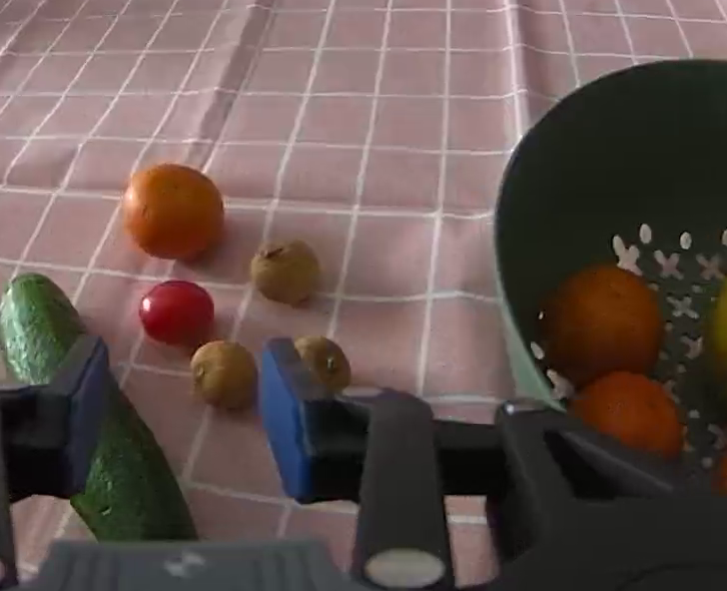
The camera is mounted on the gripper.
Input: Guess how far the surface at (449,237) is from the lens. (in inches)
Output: 12.8
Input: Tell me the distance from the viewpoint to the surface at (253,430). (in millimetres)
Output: 275
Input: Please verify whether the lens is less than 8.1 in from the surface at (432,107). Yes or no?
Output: No
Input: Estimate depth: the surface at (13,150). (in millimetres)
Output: 388
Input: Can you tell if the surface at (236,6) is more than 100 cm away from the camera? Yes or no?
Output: No
